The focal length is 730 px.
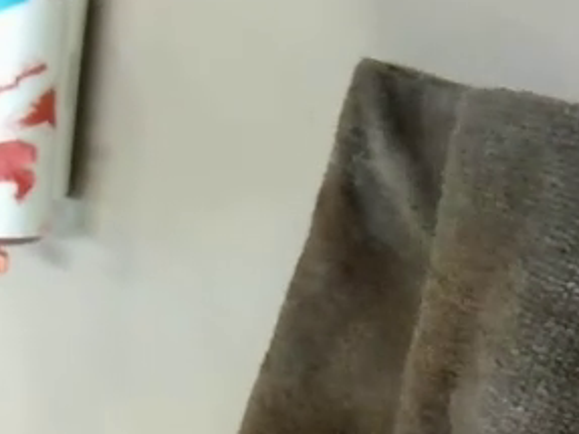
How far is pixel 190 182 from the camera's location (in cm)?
27.5

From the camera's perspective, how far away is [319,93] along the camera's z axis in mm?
238

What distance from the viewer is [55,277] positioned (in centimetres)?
33.2

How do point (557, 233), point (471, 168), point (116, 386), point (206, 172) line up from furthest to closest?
1. point (116, 386)
2. point (206, 172)
3. point (471, 168)
4. point (557, 233)

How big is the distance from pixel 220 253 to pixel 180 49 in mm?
81

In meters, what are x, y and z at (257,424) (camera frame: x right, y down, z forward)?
(-0.010, 0.065, 0.226)

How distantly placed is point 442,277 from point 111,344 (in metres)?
0.19

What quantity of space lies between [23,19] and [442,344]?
212 mm

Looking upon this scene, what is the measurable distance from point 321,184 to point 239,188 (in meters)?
0.04

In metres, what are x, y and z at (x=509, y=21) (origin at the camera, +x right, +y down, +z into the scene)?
(0.061, -0.055, 0.197)

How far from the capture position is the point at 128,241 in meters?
0.30

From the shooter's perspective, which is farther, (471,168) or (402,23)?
(402,23)

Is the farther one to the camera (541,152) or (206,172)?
(206,172)

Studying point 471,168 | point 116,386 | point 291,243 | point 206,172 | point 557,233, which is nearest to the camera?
point 557,233

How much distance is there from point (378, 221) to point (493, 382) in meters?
0.09

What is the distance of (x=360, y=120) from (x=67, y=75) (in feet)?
0.49

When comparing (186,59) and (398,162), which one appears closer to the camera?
(398,162)

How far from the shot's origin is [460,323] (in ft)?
0.48

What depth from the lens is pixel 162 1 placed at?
28.5 cm

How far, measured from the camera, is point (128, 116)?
11.74 inches

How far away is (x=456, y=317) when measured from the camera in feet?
0.48

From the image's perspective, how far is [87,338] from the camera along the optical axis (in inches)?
12.45

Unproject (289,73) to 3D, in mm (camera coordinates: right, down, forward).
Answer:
(0, -48, 245)
